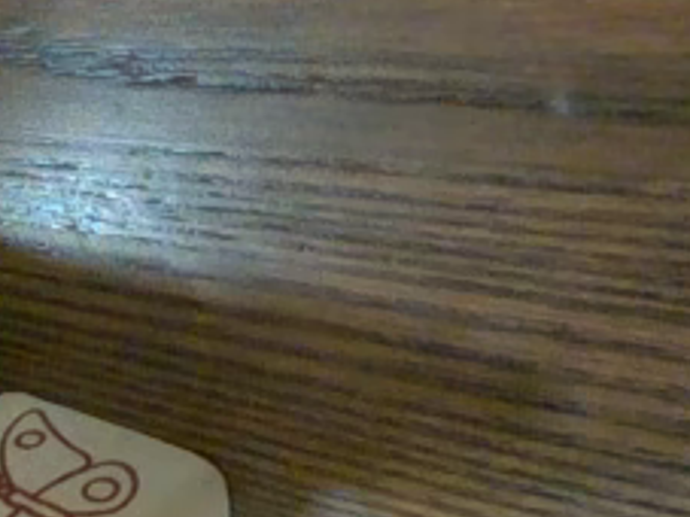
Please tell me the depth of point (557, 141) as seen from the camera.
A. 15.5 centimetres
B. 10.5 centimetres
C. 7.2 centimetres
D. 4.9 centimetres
C
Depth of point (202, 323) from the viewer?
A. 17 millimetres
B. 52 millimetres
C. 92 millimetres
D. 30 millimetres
C
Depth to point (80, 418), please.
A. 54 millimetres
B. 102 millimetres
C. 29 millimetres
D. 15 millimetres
B
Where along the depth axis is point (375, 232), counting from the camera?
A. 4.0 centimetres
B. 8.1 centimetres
B
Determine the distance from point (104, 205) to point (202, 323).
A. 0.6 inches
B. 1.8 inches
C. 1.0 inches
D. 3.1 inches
A
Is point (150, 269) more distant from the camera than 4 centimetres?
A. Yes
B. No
A
